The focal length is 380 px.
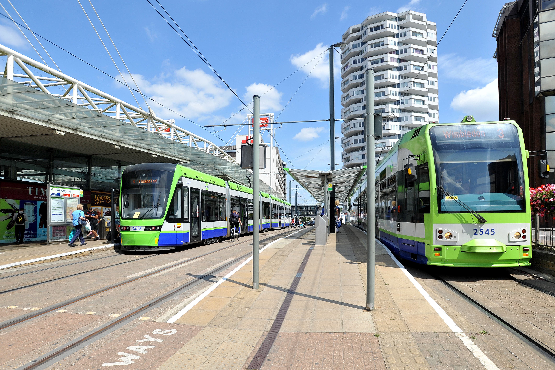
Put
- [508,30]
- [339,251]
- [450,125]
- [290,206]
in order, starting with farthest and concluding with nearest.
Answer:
[290,206], [508,30], [339,251], [450,125]

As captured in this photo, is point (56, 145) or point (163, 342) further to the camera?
point (56, 145)

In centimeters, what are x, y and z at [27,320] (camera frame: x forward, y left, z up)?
(524, 344, -187)

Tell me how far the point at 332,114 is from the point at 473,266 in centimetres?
1244

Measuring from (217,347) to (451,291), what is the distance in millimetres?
4741

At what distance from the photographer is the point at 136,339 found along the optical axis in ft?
15.1

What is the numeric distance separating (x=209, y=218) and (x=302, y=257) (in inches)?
264

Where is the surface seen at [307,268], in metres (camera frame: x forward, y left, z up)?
(9.38, -0.74, -2.05)

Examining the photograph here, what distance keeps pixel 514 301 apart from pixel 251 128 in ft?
181

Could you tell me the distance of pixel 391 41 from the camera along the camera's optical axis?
7669cm

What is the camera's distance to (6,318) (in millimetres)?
5273

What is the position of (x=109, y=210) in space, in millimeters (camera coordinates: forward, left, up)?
(23078, 10177, -1569)

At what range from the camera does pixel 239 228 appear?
1975 centimetres

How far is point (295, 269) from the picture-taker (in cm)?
921

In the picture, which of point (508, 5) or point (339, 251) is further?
point (508, 5)

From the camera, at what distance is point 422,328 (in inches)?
193

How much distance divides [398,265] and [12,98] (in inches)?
496

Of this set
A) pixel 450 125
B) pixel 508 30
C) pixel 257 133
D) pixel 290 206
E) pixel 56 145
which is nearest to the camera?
pixel 257 133

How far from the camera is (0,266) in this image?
32.0ft

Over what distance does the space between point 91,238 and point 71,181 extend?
16.6ft

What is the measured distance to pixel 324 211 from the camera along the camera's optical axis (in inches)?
725

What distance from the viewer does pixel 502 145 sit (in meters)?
8.22

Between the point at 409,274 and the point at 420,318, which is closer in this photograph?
the point at 420,318
